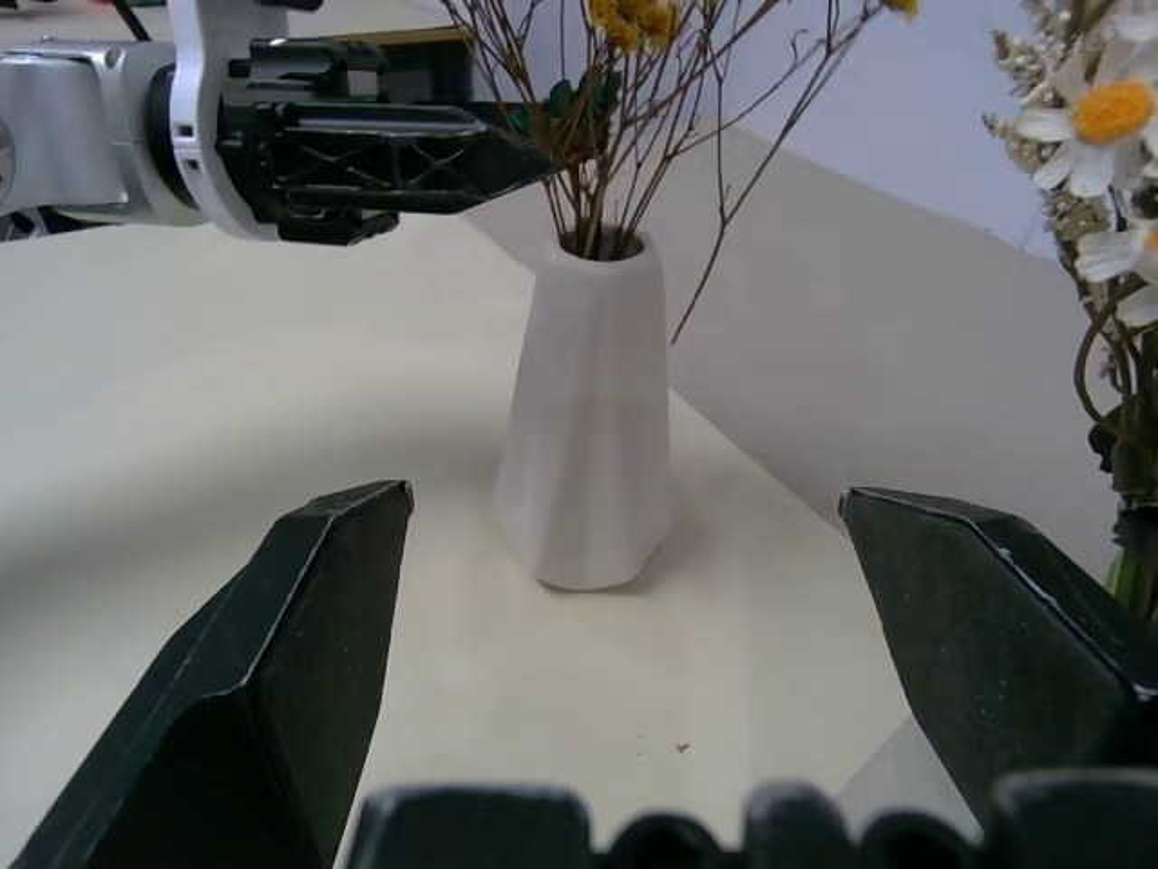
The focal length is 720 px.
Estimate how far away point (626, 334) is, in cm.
24.5
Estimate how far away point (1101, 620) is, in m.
0.063
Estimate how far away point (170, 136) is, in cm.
22.4
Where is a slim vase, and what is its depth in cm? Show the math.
Position in the image: (585, 471)
Edge pixels: (510, 415), (666, 411)
Apparent size = √((666 − 510)² + (415 − 411)²) = 156 px
Actual size ≈ 6.1 cm
Distance = focal length × actual size / apparent size = 720 × 6.1 / 156 = 28.2 cm
